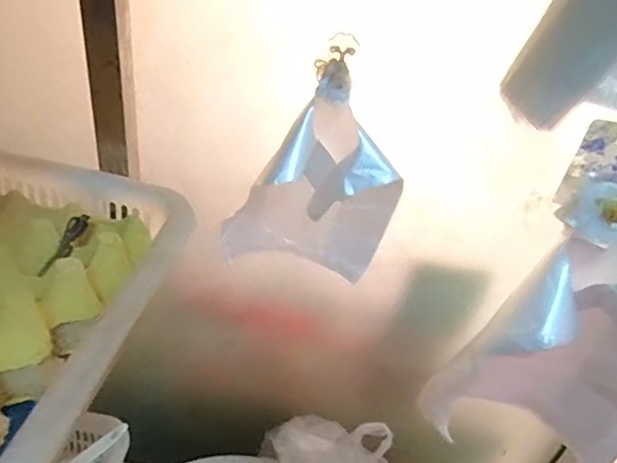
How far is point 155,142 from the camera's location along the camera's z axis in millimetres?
523

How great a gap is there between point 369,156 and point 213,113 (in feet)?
0.594

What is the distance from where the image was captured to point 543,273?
487 millimetres

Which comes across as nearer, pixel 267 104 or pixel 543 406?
pixel 267 104

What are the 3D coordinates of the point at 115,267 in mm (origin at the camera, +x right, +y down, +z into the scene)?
(-139, 26, 375)

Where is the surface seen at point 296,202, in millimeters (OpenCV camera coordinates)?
(-12, -29, 520)

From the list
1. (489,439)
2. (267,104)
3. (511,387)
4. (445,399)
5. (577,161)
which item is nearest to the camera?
(577,161)

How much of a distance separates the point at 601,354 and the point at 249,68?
1.543ft

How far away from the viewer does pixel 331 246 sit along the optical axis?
1.748ft

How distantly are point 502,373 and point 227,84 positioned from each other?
1.536 feet

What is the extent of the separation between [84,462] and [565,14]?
2.266ft

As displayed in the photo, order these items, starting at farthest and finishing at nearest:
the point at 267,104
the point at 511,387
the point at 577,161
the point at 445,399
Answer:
the point at 511,387 → the point at 445,399 → the point at 267,104 → the point at 577,161

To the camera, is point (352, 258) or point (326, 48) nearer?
point (326, 48)

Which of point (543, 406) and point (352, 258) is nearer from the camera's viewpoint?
point (352, 258)

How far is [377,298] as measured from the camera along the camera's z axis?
60.2cm

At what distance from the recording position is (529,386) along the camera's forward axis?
62.7cm

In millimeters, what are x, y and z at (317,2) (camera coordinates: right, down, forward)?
(7, -198, 450)

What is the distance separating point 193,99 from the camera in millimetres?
519

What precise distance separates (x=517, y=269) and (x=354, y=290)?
7.04 inches

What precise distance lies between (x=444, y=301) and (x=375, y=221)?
0.172 meters

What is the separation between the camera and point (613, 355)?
547mm

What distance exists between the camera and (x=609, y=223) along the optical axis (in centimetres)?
44.8

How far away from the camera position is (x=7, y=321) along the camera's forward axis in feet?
0.895
